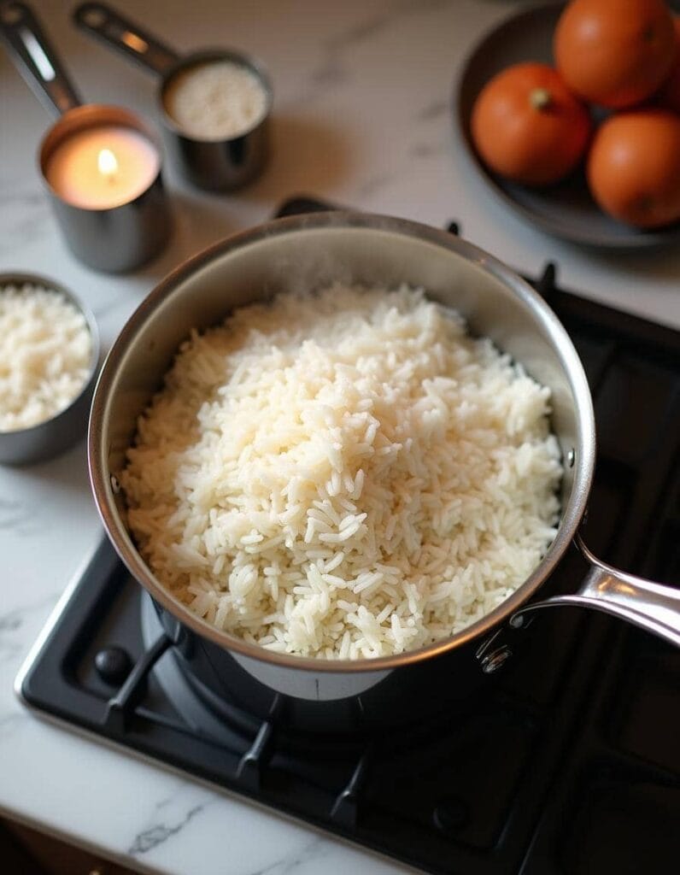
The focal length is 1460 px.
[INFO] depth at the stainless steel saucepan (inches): 27
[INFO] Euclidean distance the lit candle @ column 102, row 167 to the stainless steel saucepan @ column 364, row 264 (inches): 6
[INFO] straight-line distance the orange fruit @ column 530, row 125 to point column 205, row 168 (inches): 7
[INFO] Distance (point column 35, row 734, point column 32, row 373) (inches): 7
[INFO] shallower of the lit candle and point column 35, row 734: point column 35, row 734
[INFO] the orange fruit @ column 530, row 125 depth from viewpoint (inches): 28
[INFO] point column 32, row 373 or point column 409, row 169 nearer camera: point column 32, row 373
